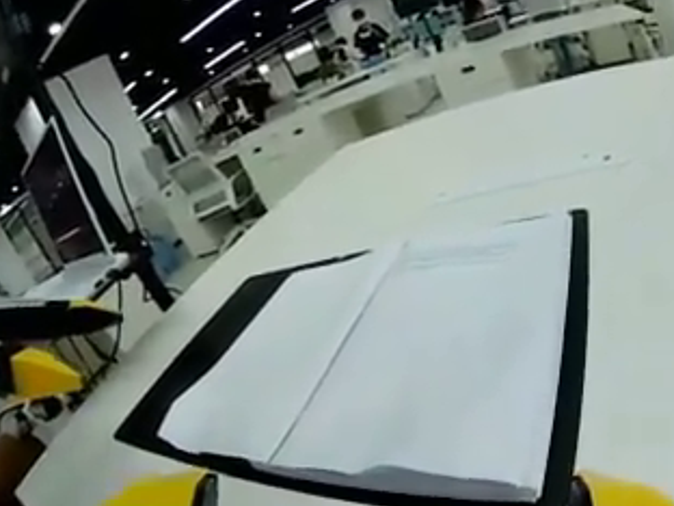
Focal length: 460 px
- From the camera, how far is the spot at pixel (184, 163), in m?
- It's about 3.423m away.
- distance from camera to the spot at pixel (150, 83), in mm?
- The camera is 5280mm from the spot at pixel (150, 83).
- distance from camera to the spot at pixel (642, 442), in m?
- Maybe 0.184m.
